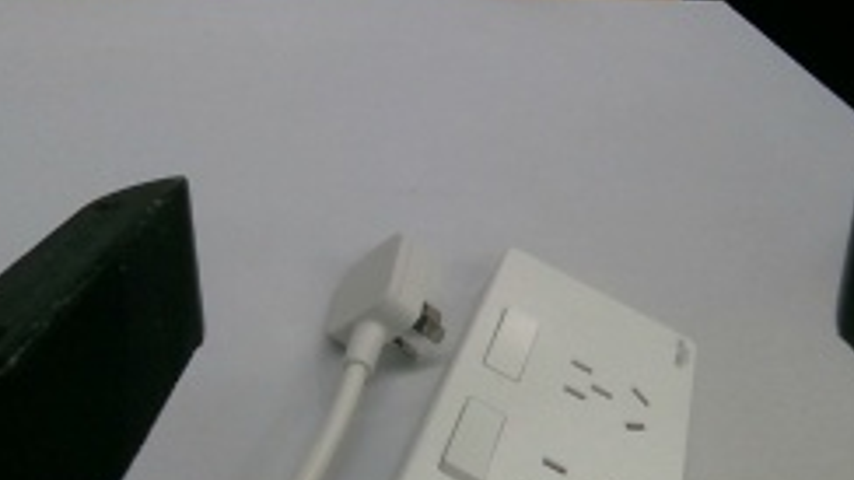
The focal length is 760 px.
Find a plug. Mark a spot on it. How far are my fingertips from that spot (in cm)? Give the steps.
Where the fingertips would meet: at (506, 215), depth: about 11.4 cm
Plug: at (383, 313), depth: about 25.6 cm
Forward = object depth - fingertip depth = 25.6 - 11.4 = 14.2 cm
Right of the fingertips: about -2.9 cm
Down from the fingertips: about 4.2 cm
Distance = sqrt(forward^2 + right^2 + down^2) = sqrt(14.2^2 + (-2.9)^2 + 4.2^2) = 15.1 cm
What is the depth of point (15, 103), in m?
0.31
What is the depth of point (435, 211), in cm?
34.5
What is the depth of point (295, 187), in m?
0.33
